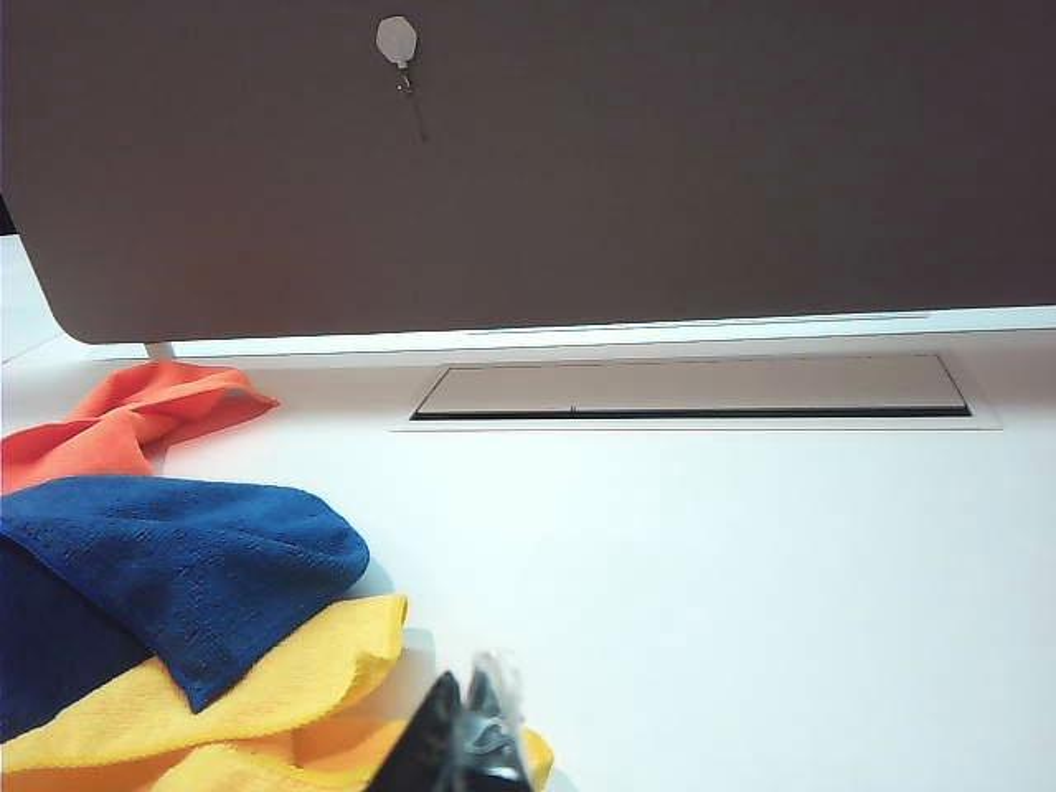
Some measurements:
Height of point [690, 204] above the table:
11.5 centimeters
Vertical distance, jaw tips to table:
17.0 centimeters
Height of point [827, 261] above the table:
6.3 centimeters
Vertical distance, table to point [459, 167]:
15.9 centimeters
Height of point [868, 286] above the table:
4.2 centimeters
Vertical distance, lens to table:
24.3 centimeters
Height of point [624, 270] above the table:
6.7 centimeters
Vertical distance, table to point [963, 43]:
20.5 centimeters
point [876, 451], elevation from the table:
0.0 centimeters
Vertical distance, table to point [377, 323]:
3.0 centimeters
